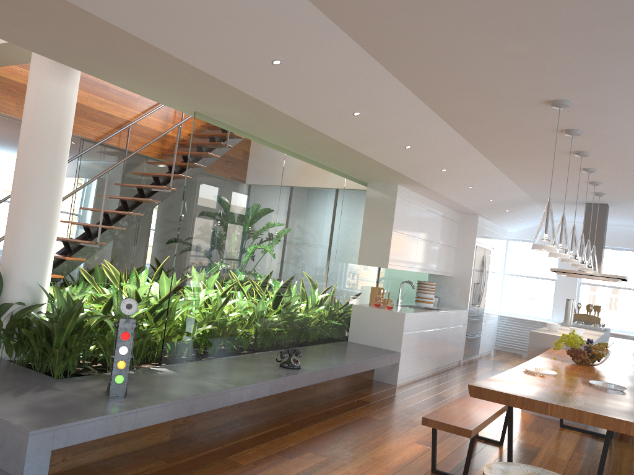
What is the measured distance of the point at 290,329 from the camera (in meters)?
5.43

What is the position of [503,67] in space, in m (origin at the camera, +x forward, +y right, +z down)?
(3.17, 1.08, -0.98)

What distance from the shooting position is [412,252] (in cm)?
692

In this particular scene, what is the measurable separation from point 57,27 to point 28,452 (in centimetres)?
202

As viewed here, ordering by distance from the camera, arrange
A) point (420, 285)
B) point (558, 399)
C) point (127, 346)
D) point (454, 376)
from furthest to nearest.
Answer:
point (420, 285) > point (454, 376) > point (127, 346) > point (558, 399)

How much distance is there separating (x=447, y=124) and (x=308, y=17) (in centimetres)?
207

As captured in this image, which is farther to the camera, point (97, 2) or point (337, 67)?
point (337, 67)

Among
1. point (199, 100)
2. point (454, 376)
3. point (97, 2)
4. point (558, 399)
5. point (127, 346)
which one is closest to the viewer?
point (97, 2)

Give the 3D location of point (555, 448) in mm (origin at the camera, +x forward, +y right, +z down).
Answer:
(4506, 1954, 1730)

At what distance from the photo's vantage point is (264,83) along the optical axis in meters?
3.36

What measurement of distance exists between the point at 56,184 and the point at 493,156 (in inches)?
156

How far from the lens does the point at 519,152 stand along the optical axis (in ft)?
16.9

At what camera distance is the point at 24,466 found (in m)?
2.44

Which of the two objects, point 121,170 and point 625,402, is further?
point 121,170

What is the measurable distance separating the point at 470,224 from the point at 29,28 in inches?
269

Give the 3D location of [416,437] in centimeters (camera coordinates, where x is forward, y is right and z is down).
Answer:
(431, 79, 157)

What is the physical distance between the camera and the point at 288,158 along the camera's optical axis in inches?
202

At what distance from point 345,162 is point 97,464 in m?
3.42

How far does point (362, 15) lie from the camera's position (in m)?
2.73

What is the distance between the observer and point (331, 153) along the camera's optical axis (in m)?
5.04

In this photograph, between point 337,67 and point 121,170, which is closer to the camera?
point 337,67

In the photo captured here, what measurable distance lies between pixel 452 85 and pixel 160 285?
8.95 ft

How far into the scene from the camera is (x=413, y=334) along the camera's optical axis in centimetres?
644
